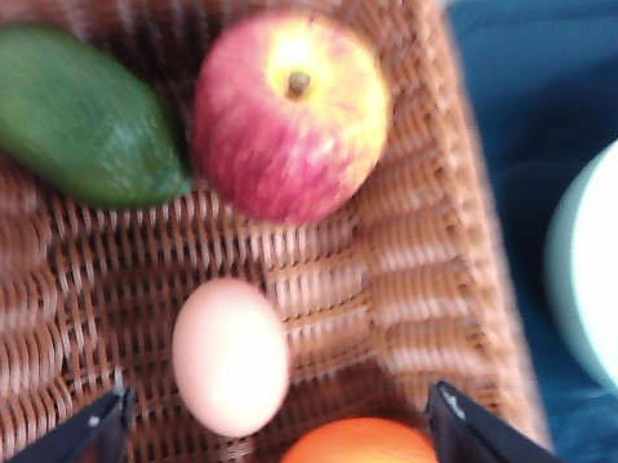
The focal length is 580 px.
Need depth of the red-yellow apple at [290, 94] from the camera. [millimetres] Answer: The camera is 190 millimetres from the red-yellow apple at [290, 94].
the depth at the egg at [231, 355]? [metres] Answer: I'd estimate 0.209 metres.
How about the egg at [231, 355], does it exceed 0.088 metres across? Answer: no
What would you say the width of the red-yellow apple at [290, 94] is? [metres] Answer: Roughly 0.065 metres.
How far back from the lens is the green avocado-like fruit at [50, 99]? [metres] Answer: Its depth is about 0.191 metres.
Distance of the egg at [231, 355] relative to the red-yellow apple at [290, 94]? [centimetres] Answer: I get 9.2 centimetres.
